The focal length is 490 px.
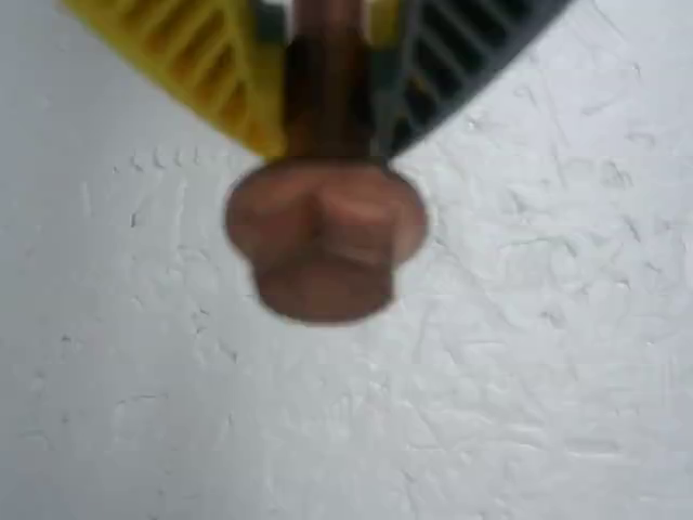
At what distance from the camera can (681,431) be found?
0.236 m

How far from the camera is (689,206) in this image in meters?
0.223

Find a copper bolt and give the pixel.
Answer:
(324, 232)

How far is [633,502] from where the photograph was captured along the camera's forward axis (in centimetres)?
24.2

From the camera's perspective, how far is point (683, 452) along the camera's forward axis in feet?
0.780
